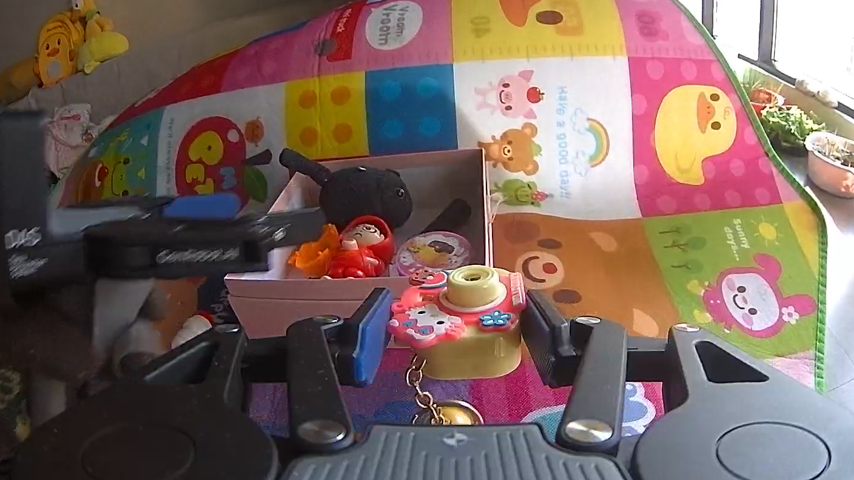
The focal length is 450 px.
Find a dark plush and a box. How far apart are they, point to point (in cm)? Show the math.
Dark plush: pixel (356, 191), depth: about 41.3 cm
Box: pixel (268, 300), depth: about 30.4 cm
Gap in the image plane: about 9.2 cm
Depth gap = 41.3 - 30.4 = 10.9 cm
Total distance = sqrt(gap in the image plane^2 + depth gap^2) = sqrt(9.2^2 + 10.9^2) = 14.3 cm
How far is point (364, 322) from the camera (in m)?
0.098
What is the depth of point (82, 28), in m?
1.119
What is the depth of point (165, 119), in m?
0.516
